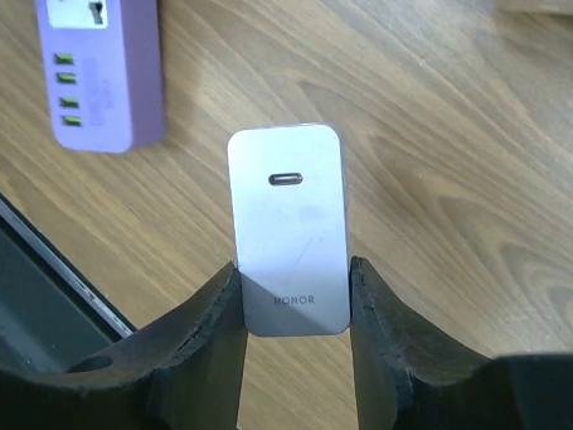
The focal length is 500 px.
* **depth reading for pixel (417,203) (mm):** 238
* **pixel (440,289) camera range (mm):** 241
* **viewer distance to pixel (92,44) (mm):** 248
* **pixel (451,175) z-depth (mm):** 229
